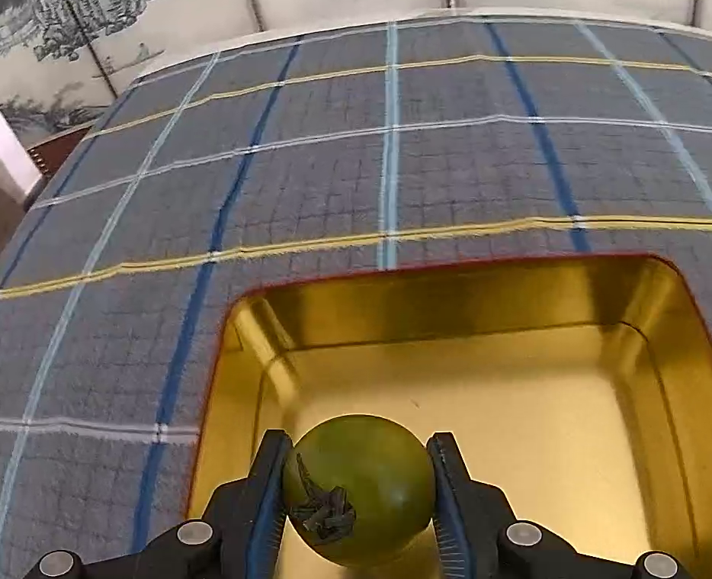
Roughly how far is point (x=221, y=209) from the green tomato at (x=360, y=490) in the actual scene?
23.4 cm
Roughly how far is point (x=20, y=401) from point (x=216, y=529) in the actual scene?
23.0 cm
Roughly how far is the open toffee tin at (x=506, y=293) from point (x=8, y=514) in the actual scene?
26.9 cm
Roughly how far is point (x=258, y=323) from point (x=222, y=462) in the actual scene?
5.6 cm
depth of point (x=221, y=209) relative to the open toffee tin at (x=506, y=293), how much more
11.6 cm
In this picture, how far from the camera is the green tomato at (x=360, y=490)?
9.2 cm
